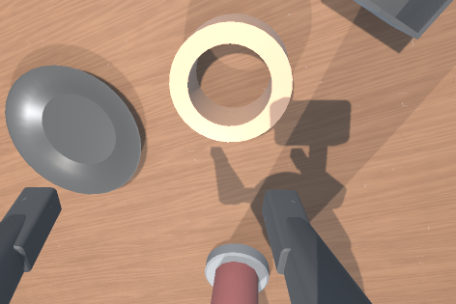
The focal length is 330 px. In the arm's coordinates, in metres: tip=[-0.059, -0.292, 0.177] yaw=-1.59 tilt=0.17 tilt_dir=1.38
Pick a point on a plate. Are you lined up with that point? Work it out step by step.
Plate: pixel (72, 129)
Spot straight below the gripper: (229, 39)
Gap right in the picture ≈ -0.181 m
Gap up in the picture ≈ -0.112 m
Picture right, in the arm's axes = (cos(yaw), sin(yaw)) = (cos(-1.59), sin(-1.59)) = (-0.019, -1.000)
Picture up, in the arm's axes = (-sin(yaw), cos(yaw)) = (1.000, -0.019)
Move = gap right × picture right + gap up × picture up = -0.181 × (-0.019, -1.000) + (-0.112) × (1.000, -0.019) = (-0.109, 0.183) m
New position = tip + move = (-0.059, -0.292) + (-0.109, 0.183) = (-0.168, -0.109) m
Length of the move = √((-0.109)² + 0.183²) = 0.213 m
Lined up (within 0.02 m)? 0.213 ≥ 0.02, so no
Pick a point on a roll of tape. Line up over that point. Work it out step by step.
Roll of tape: pixel (218, 115)
Spot straight below the gripper: (229, 39)
Gap right in the picture ≈ -0.003 m
Gap up in the picture ≈ -0.068 m
Picture right, in the arm's axes = (cos(yaw), sin(yaw)) = (cos(-1.59), sin(-1.59)) = (-0.019, -1.000)
Picture up, in the arm's axes = (-sin(yaw), cos(yaw)) = (1.000, -0.019)
Move = gap right × picture right + gap up × picture up = -0.003 × (-0.019, -1.000) + (-0.068) × (1.000, -0.019) = (-0.068, 0.004) m
New position = tip + move = (-0.059, -0.292) + (-0.068, 0.004) = (-0.127, -0.288) m
Length of the move = √((-0.068)² + 0.004²) = 0.068 m
Lined up before the move (within 0.02 m)? 0.068 ≥ 0.02, so no
